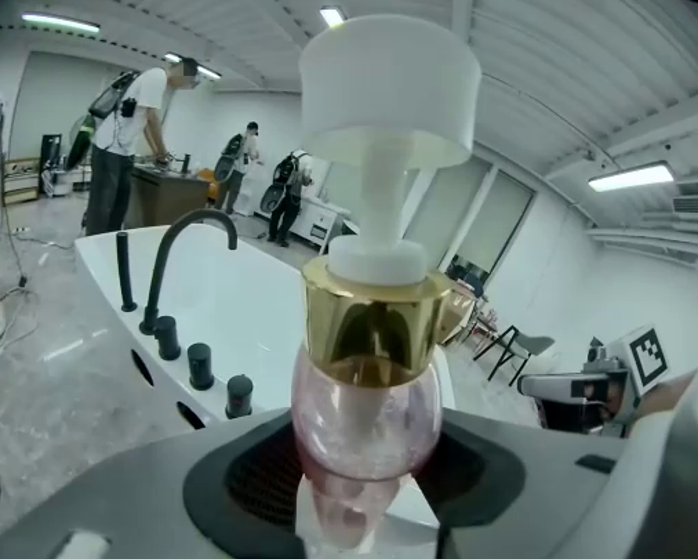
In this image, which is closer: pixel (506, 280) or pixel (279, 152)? pixel (506, 280)
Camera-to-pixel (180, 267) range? 3.0 feet
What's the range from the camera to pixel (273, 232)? 10.3 feet
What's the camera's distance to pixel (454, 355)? 7.2 feet
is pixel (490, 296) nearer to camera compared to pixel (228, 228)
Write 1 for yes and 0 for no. 0
